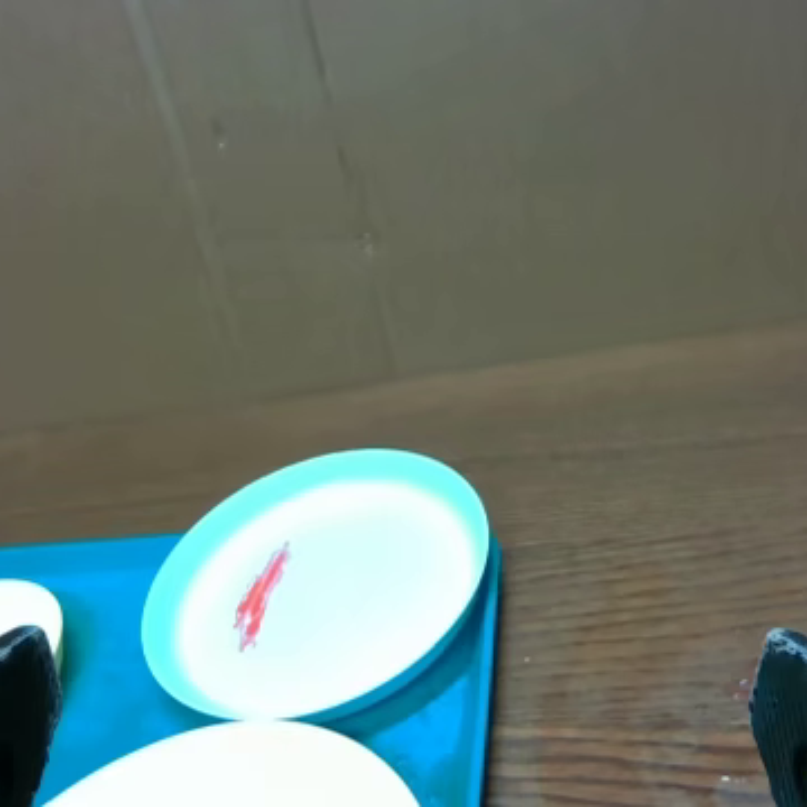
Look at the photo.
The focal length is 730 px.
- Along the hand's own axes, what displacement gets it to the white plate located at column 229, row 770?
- left by 7.0 cm, down by 18.7 cm and forward by 13.2 cm
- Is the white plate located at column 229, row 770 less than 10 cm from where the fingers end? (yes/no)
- no
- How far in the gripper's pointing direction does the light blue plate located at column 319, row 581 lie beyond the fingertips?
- 24.8 cm
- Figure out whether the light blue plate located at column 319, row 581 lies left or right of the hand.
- left
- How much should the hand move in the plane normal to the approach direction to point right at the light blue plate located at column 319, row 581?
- left by 4.6 cm and down by 18.3 cm
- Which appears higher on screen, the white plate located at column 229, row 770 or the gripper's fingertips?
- the gripper's fingertips
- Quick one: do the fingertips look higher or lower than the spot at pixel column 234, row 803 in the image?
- higher
